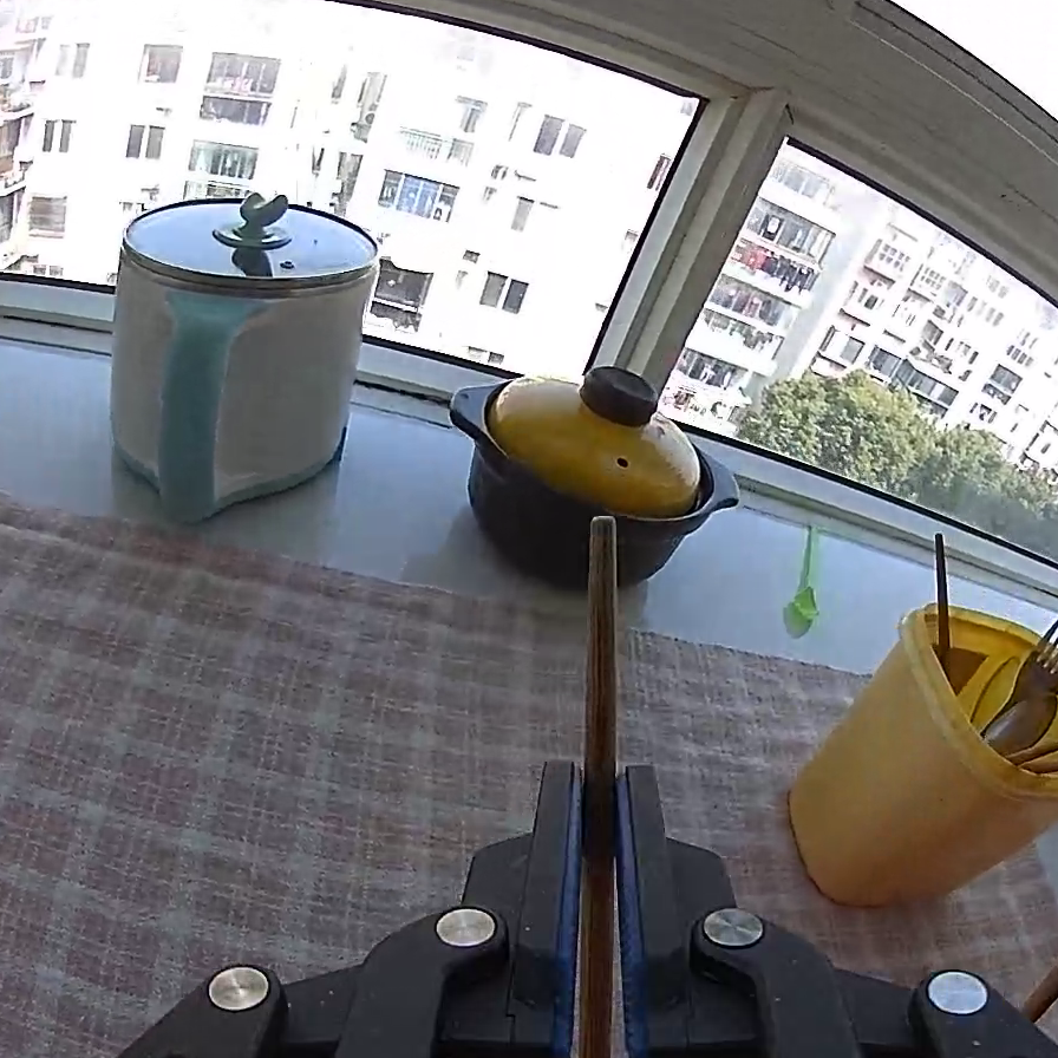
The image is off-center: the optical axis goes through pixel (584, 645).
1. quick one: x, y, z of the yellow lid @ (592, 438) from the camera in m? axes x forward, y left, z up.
[0.429, 0.000, 0.097]
